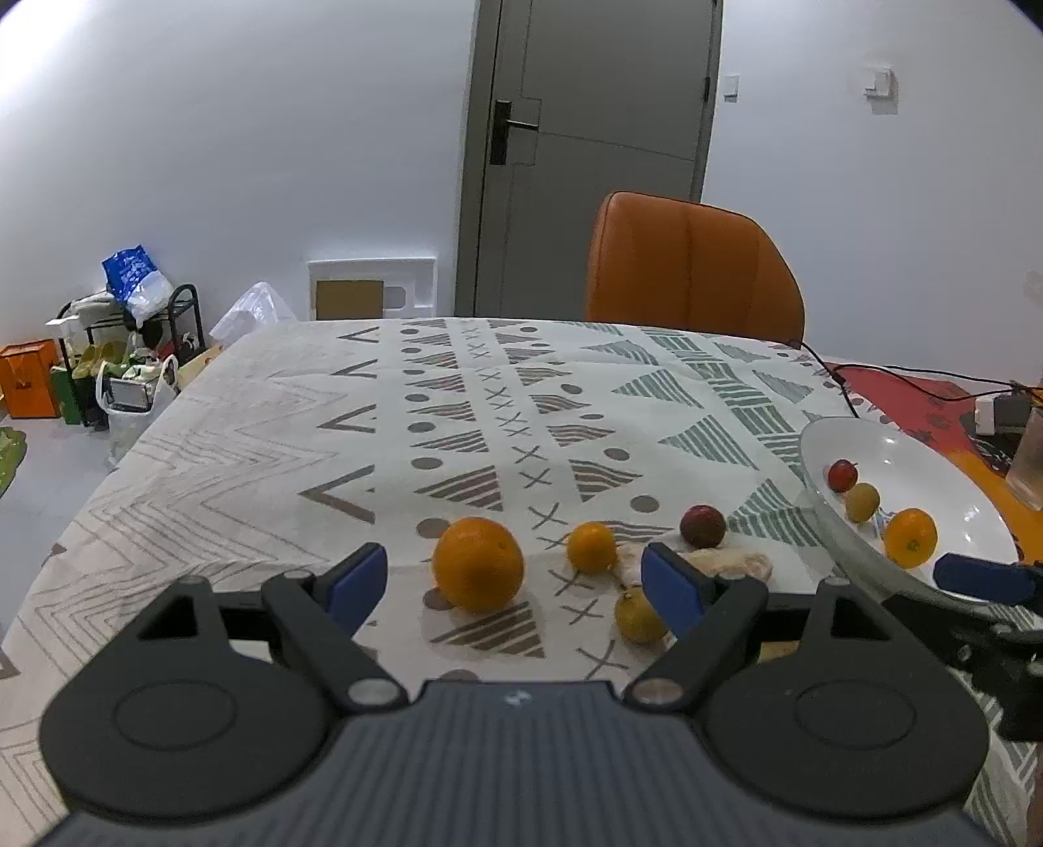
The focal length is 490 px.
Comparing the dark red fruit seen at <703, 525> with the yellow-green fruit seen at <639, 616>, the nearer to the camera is the yellow-green fruit.
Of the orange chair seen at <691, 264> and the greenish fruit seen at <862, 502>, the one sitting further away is the orange chair.
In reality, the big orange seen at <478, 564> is 4 cm wide.
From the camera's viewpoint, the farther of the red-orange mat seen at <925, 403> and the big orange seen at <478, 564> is the red-orange mat.
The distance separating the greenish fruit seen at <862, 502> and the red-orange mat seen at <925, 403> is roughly 45 cm.
